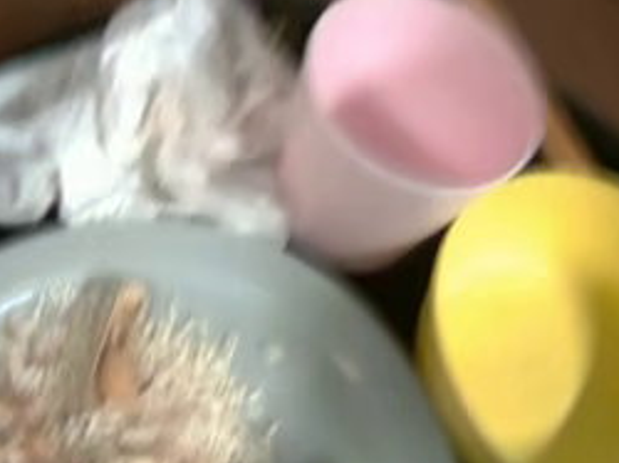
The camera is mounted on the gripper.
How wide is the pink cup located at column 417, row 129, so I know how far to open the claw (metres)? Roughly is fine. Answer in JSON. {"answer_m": 0.09}
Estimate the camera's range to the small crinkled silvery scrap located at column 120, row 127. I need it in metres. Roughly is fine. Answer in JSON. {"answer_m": 0.26}
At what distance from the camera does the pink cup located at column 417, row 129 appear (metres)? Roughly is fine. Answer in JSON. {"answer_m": 0.30}
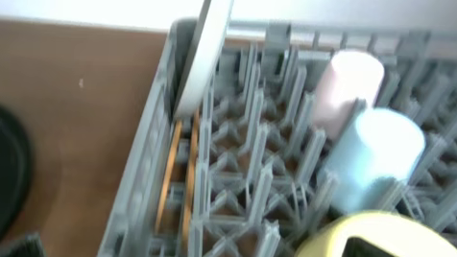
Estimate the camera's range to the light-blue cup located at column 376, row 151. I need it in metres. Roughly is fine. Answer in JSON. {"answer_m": 0.25}
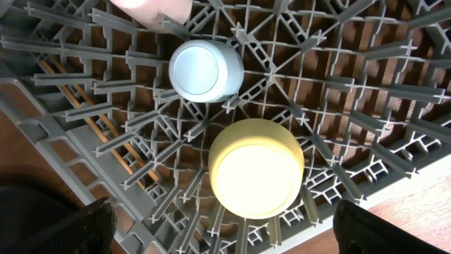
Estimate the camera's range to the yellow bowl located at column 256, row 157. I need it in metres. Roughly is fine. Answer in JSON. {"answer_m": 0.24}
